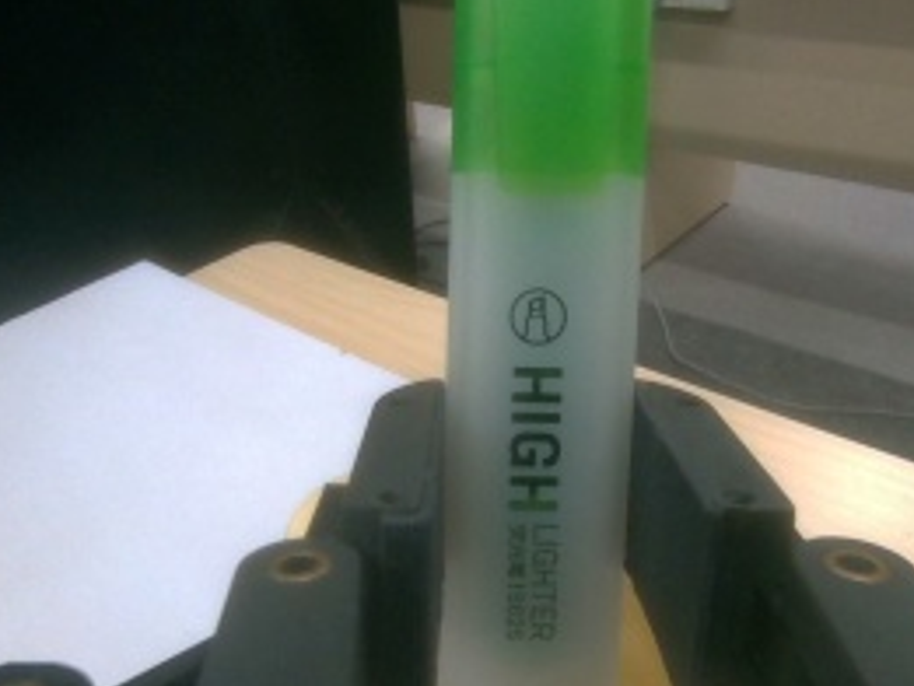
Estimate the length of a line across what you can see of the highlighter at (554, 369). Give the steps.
Physical size ≈ 2.2 cm
Opposite edges: (450, 367), (632, 371)
Size in the image = √((632 - 450)² + (371 - 367)²) = 182 px
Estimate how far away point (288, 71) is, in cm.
86.1
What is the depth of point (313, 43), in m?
0.879
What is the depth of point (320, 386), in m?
0.375
